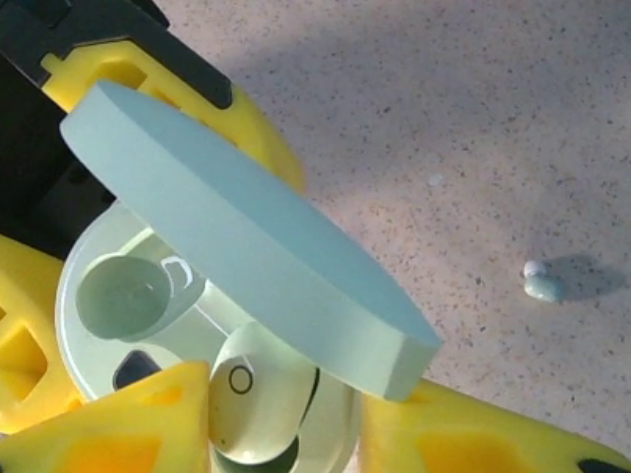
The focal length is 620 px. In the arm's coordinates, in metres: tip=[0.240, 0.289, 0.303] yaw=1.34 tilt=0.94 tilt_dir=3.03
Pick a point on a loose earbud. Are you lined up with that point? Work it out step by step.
Loose earbud: pixel (540, 282)
Where the gripper would land if lowered straight down: (285, 396)
Offset right in the image ≈ 0.112 m
Offset up in the image ≈ 0.095 m
Image right, in the arm's axes = (cos(yaw), sin(yaw)) = (cos(1.34), sin(1.34)) = (0.229, 0.973)
Image up, in the arm's axes = (-sin(yaw), cos(yaw)) = (-0.973, 0.229)
Move = offset right × image right + offset up × image up = 0.112 × (0.229, 0.973) + 0.095 × (-0.973, 0.229) = (-0.067, 0.131) m
Target = tip + move = (0.240, 0.289) + (-0.067, 0.131) = (0.173, 0.420) m
Length of the move = √((-0.067)² + 0.131²) = 0.147 m
Lined up (within 0.02 m)? 0.147 ≥ 0.02, so no
